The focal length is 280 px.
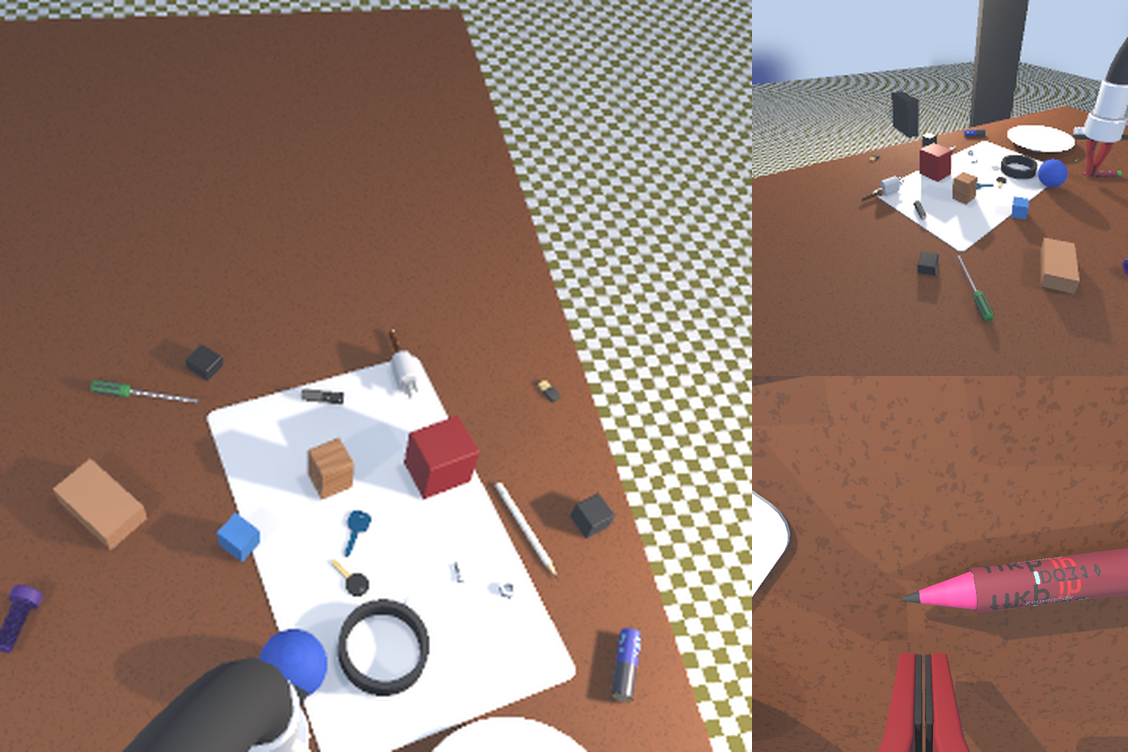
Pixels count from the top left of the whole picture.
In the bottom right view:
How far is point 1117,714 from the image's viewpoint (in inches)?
5.55

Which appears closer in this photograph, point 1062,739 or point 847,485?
point 847,485

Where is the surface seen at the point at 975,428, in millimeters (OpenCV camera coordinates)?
(10, -37, 77)

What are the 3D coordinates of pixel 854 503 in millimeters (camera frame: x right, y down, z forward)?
(-26, -19, 83)

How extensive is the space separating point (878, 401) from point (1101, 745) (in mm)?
188

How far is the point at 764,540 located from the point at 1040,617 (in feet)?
0.333

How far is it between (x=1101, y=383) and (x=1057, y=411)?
0.012 metres

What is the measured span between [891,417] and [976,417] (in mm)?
23

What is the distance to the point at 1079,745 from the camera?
0.151 m

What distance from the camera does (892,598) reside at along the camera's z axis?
0.329ft

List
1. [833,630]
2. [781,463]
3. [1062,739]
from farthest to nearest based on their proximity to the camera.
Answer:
[1062,739] → [833,630] → [781,463]

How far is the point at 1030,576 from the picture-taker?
0.086m

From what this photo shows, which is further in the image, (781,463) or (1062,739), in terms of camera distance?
(1062,739)

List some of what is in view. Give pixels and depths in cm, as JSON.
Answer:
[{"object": "marker", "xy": [1052, 581], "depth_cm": 8.6}]

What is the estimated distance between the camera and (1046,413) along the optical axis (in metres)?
0.077

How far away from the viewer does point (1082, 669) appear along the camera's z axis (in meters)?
0.125

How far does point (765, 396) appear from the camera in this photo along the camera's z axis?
6.9cm

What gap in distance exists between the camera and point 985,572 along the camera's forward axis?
0.088 m
